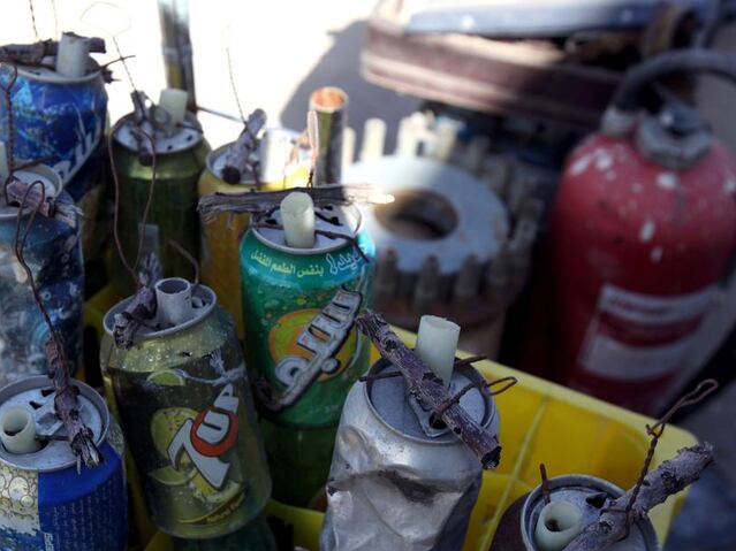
As the crow flies, the grey can at (399, 495) to the wooden stick at (277, 197) is 17.0 cm.
Taking depth into account, the spot at (23, 93) and the blue soda can at (48, 505) are 23.6 cm apart.
The estimated distance from the metal pipe at (329, 134) to the rusty wire at (27, 269) is 20.8 cm.
Out of the rusty wire at (27, 269) and the metal pipe at (329, 134), closest to the camera is the rusty wire.
Measured from the camera, the grey can at (399, 495) is 56.5 cm away.
Taking depth into account, the green soda can at (304, 337) and the spot at (122, 137) are 16.2 cm apart.
